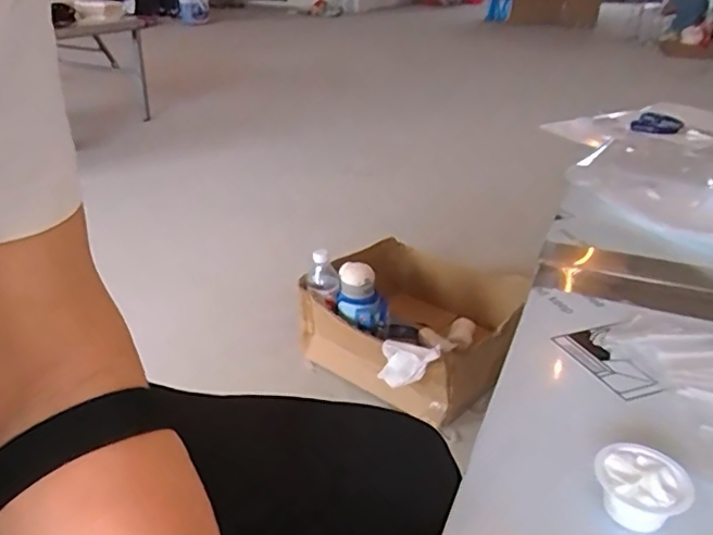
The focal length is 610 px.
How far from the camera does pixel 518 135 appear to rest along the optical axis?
1.590 m

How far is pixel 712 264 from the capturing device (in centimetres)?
71.5

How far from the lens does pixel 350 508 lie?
389mm

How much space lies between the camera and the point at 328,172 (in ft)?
7.516

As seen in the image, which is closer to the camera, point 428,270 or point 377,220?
point 428,270

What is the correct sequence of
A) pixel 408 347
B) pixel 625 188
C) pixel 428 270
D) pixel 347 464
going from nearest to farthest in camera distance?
1. pixel 347 464
2. pixel 625 188
3. pixel 408 347
4. pixel 428 270

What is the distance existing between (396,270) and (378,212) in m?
0.701

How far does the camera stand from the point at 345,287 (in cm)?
119.7

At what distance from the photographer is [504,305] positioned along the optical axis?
4.350 ft

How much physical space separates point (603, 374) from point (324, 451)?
252 mm

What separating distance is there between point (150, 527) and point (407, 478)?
0.679 feet

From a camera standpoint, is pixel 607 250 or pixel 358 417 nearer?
pixel 358 417

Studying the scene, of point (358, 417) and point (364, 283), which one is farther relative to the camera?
point (364, 283)

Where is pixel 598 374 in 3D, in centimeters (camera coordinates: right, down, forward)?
(20.0, 8.9, 51.0)

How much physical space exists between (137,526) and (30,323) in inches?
3.40

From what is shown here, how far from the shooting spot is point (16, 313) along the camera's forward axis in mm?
219

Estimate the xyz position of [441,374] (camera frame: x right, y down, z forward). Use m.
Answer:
(0.143, 0.180, 1.026)

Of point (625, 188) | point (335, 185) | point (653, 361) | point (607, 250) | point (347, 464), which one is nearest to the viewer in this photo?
point (347, 464)

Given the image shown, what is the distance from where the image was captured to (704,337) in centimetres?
54.7

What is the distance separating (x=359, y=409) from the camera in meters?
0.418

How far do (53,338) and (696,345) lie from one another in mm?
513

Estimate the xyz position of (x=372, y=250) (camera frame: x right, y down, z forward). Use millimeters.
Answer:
(38, -41, 1495)

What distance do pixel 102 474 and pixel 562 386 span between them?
0.382 m
